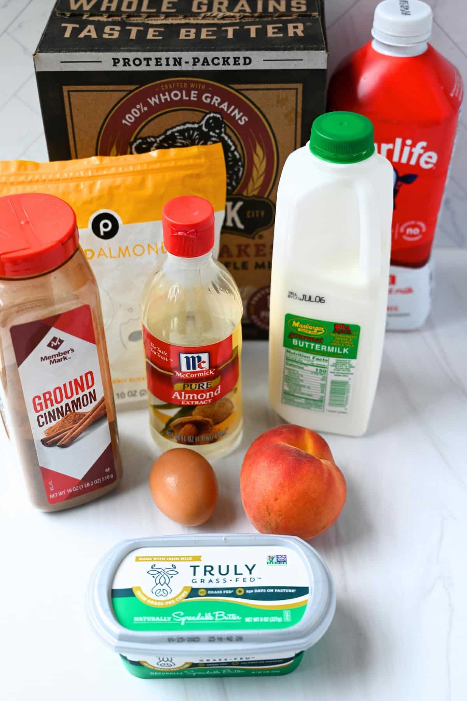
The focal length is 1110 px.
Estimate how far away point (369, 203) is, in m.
0.73
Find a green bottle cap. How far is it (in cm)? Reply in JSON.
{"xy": [342, 137], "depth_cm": 71.2}
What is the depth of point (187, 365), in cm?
76.6
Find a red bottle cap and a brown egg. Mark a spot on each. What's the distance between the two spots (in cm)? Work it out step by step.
Red bottle cap: pixel (188, 226), depth ≈ 71.7 cm
Brown egg: pixel (184, 487), depth ≈ 74.8 cm
Offset in the image plane ≈ 17.2 cm
Depth offset = 74.8 - 71.7 = 3.1 cm
Total distance = sqrt(offset in the image plane^2 + depth offset^2) = sqrt(17.2^2 + 3.1^2) = 17.5 cm
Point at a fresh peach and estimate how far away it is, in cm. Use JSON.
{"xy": [292, 483], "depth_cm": 72.9}
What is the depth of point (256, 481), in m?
0.74
